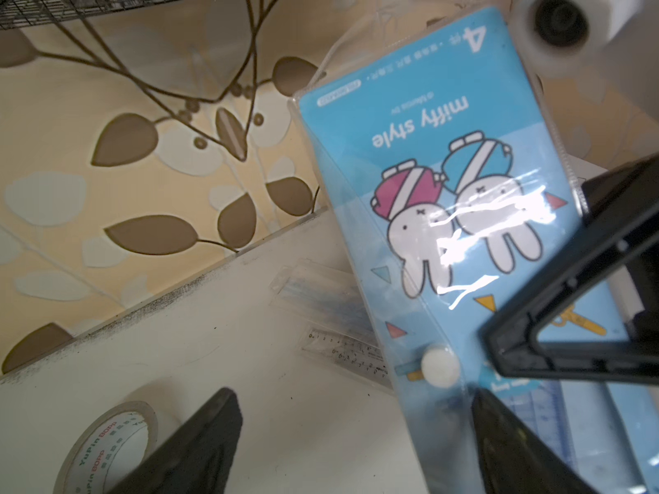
Query: Quick one: depth of the spot at pixel 59,122?
a. 11.3 cm
b. 19.7 cm
c. 34.3 cm
Result: c.
Query: What is the true 3D distance from the white snap button seen at 438,367 to the tape roll seen at 109,445?
a. 160.4 cm
b. 40.0 cm
c. 321.2 cm
d. 80.1 cm
Result: b.
Query: From where this photo was taken, how far away is the white snap button seen at 438,367?
a. 5.5 cm
b. 1.9 cm
c. 9.3 cm
d. 3.2 cm
Result: c.
Query: Which of these is closer to the viewer: the blue-lined ruler seen at 545,410 or the tape roll seen at 109,445?
a. the tape roll
b. the blue-lined ruler
Result: b.
